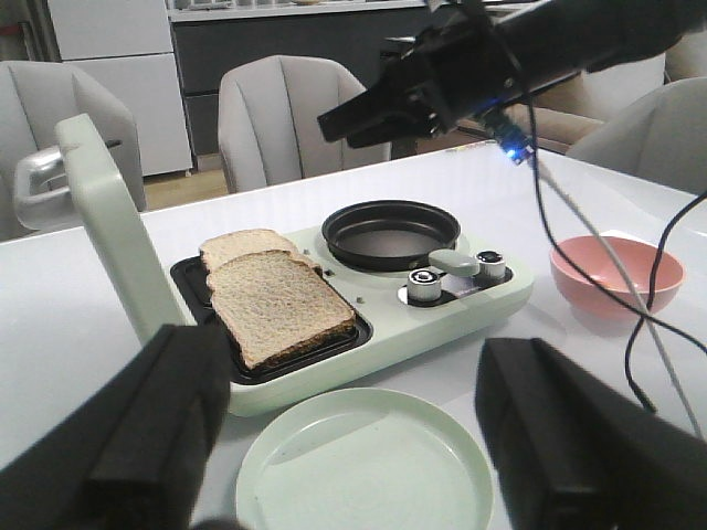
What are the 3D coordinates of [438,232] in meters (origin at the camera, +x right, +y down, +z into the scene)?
(0.103, -0.010, 0.669)

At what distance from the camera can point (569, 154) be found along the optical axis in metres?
1.113

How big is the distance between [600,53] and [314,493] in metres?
0.370

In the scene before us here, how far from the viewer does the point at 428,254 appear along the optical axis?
586 millimetres

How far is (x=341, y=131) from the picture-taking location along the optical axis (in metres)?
0.416

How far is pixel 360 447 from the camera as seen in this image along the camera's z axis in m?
0.438

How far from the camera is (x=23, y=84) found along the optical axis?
1.540 m

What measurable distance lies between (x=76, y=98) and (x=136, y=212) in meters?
1.470

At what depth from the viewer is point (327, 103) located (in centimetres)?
150.2

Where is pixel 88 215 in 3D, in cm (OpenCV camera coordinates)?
(-15.9, -1.5, 32.6)

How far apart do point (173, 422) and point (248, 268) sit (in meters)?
0.466

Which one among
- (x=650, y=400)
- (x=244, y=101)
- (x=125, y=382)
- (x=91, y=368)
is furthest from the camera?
(x=244, y=101)

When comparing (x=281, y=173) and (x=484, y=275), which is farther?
(x=281, y=173)

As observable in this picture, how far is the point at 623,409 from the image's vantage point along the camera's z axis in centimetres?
7.9

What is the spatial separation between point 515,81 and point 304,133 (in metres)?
1.178

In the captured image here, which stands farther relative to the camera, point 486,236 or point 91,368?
point 486,236

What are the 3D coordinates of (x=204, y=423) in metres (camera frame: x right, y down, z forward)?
(-0.026, 0.032, 0.094)

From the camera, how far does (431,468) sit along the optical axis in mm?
418

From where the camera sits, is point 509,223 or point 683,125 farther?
point 683,125

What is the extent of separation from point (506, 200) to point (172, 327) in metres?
0.864

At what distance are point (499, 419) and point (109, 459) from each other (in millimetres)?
63

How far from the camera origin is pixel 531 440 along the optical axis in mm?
82

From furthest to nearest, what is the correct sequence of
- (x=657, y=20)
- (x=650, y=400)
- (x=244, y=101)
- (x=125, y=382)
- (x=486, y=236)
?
(x=244, y=101), (x=486, y=236), (x=650, y=400), (x=657, y=20), (x=125, y=382)
